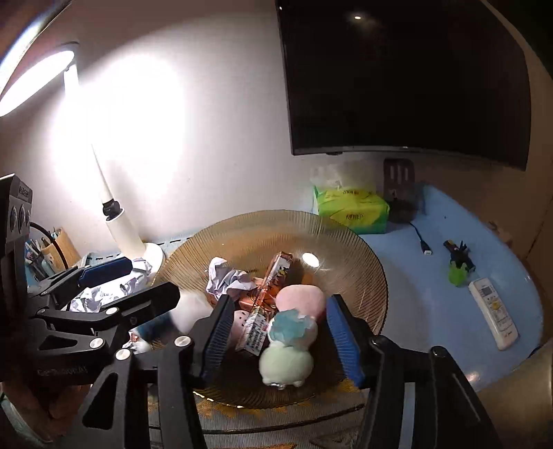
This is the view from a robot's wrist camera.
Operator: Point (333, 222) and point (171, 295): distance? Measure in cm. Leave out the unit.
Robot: 23.2
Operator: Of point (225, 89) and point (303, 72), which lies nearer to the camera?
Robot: point (303, 72)
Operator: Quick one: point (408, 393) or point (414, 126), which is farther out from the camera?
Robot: point (414, 126)
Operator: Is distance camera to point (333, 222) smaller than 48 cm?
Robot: yes
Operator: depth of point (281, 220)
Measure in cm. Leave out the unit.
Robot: 32.9
